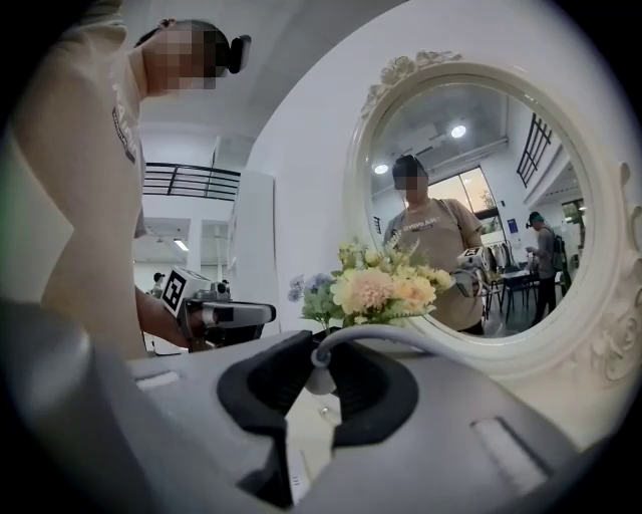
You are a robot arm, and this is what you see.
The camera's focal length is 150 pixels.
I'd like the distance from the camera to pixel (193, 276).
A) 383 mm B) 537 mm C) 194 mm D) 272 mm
C)
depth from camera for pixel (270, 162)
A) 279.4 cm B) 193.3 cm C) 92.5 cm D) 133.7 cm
D)
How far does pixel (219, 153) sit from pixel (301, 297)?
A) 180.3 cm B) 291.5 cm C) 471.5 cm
C)
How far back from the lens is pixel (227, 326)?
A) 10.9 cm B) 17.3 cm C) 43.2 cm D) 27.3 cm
B)
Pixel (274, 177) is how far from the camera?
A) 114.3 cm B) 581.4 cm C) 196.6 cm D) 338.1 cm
A)
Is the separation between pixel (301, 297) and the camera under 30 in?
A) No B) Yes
B)
